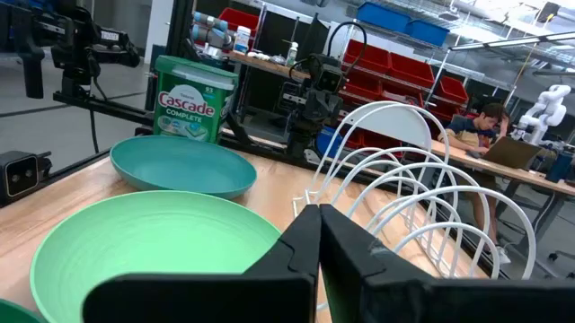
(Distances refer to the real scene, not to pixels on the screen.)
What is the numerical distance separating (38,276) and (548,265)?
145.28 inches

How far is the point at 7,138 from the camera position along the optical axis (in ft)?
7.132

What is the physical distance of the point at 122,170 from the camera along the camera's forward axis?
0.432 meters

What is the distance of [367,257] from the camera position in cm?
6.4

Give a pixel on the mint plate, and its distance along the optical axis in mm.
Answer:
[153,251], 343 mm

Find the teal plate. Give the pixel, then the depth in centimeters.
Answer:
(184, 166), 59.0 centimeters

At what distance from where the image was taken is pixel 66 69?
2.325 ft

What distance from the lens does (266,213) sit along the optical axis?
503 mm

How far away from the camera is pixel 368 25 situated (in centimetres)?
319.5

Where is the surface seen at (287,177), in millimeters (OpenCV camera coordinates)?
(-5, 33, 692)

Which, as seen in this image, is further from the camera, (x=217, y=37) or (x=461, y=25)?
(x=461, y=25)

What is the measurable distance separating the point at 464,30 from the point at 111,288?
5.285 meters

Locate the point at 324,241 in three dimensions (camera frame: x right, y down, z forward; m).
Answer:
(0.010, 0.023, 0.085)

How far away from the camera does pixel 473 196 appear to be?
8.176 feet

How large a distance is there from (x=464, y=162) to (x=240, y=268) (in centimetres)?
230.1

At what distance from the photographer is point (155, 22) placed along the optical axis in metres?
4.565

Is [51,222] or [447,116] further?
[447,116]

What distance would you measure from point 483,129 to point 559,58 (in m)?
2.768

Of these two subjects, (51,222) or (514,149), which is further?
(514,149)
